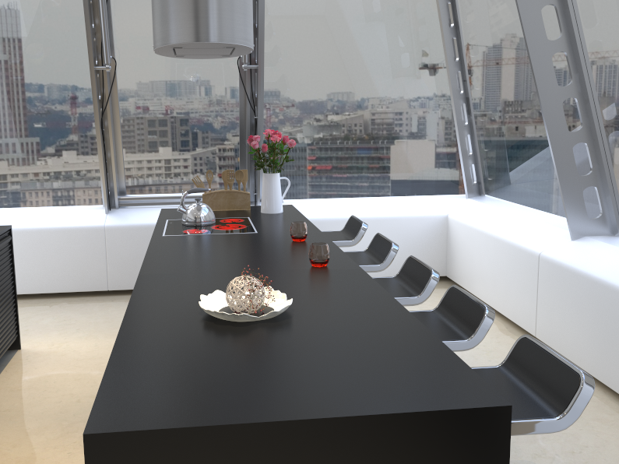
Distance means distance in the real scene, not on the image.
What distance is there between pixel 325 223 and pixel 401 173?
1022 mm

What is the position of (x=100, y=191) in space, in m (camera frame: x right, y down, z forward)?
(-1.93, -0.37, 6.28)

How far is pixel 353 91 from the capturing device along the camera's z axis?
20.5 ft

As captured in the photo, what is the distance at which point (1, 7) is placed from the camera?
5.46 meters

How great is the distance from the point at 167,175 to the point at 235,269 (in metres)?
3.39

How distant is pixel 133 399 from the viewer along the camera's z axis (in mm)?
1712

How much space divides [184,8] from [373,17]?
107 inches

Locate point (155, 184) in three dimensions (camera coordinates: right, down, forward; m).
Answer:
(-1.43, -0.44, 6.33)

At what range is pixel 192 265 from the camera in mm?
3231

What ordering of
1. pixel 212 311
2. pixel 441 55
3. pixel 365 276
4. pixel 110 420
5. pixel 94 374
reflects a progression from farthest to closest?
pixel 441 55, pixel 94 374, pixel 365 276, pixel 212 311, pixel 110 420

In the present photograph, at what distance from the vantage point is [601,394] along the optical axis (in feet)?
12.8

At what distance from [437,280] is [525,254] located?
6.32 feet

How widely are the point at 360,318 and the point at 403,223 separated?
3.98 meters

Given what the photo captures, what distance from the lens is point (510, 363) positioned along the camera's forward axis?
2.22 metres

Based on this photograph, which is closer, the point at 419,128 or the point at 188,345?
the point at 188,345

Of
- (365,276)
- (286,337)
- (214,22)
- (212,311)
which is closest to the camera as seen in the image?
(286,337)

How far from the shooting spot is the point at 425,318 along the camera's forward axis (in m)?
2.79

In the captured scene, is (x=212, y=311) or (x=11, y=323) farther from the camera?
(x=11, y=323)

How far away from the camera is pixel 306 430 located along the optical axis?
161cm

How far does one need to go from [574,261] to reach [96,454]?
344cm

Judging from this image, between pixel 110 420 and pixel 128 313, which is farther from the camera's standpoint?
pixel 128 313

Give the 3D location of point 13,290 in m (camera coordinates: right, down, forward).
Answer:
(-1.97, 0.39, 4.52)

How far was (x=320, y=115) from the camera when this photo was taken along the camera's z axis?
20.7ft
